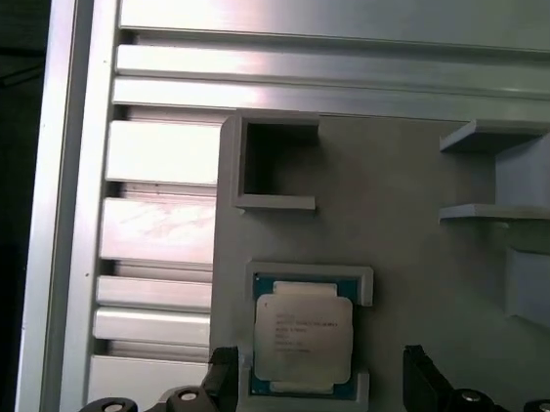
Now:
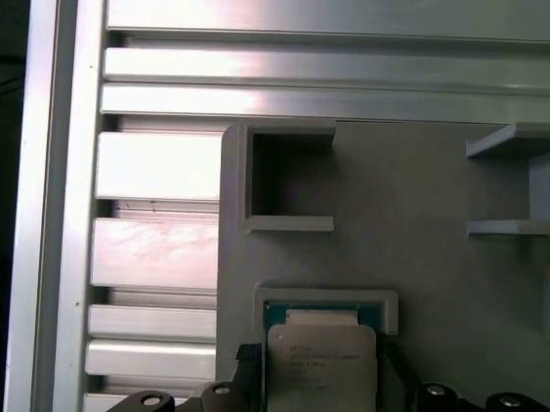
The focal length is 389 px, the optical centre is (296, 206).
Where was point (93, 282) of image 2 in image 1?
[101, 256]
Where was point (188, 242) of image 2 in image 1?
[188, 221]
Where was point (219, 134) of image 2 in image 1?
[219, 125]
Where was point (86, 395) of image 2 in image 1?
[93, 357]
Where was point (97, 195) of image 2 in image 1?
[107, 177]
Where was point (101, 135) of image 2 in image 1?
[111, 123]
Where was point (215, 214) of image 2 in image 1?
[213, 197]
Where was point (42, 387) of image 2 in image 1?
[54, 348]
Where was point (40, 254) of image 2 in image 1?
[54, 229]
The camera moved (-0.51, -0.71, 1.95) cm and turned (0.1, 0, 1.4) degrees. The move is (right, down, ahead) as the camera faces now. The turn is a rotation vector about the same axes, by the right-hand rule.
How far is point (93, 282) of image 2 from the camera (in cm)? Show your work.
Same point in image 1: (101, 256)
Lens distortion: small
Corrected for the turn = (101, 256) rotated by (-0.1, 0, -1.4) degrees = (102, 261)
Parallax in y = 261 − 282 = -21 px
Pixels from centre = 261 − 206 = 55 px
Depth = (focal length × move down − pixels from centre × move ahead) / parallax = (389 × (-0.71) − 55 × 1.95) / (-21) = (-276.19 − 107.25) / (-21) = -383.44 / (-21) = 18.3 cm
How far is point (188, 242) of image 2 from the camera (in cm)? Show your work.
Same point in image 1: (188, 221)
Lens distortion: small
Corrected for the turn = (188, 221) rotated by (-0.1, 0, -1.4) degrees = (188, 224)
Parallax in y = 224 − 242 = -18 px
Pixels from centre = 224 − 206 = 18 px
Depth = (focal length × move down − pixels from centre × move ahead) / parallax = (389 × (-0.71) − 18 × 1.95) / (-18) = (-276.19 − 35.1) / (-18) = -311.29 / (-18) = 17.3 cm
